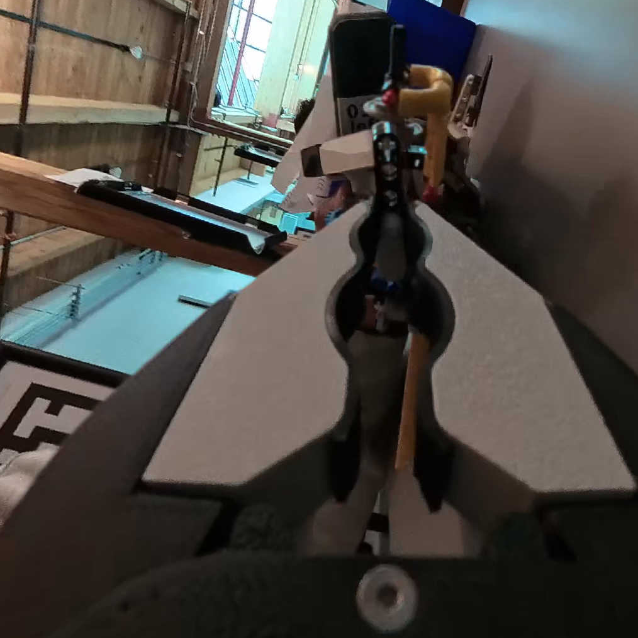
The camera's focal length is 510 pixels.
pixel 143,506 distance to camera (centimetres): 7
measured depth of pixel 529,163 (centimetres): 22
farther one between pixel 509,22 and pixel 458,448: pixel 509,22
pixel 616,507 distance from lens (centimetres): 6
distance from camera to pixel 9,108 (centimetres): 359
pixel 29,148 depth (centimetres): 438
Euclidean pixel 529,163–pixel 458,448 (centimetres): 20
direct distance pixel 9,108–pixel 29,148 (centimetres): 84
